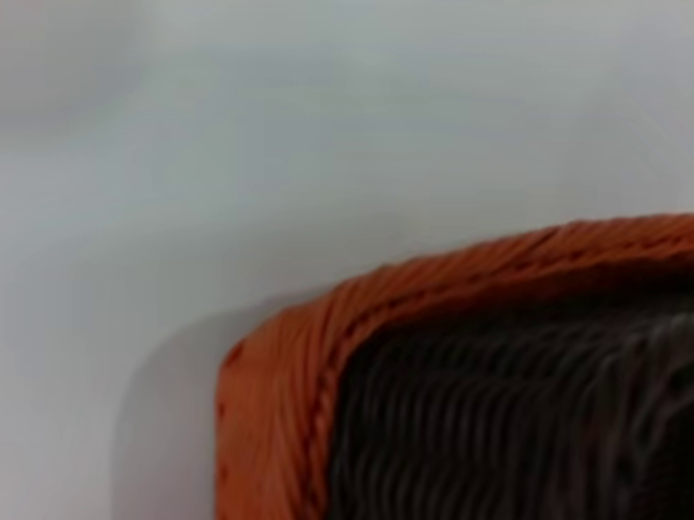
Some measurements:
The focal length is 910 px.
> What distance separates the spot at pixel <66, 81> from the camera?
27.0 centimeters
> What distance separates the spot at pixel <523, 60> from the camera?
38.1 centimeters
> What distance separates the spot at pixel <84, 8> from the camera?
26.9 centimeters
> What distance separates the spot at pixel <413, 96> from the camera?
34.9 centimeters
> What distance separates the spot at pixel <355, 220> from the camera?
34.2 centimeters
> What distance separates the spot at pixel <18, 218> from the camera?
26.7 centimeters
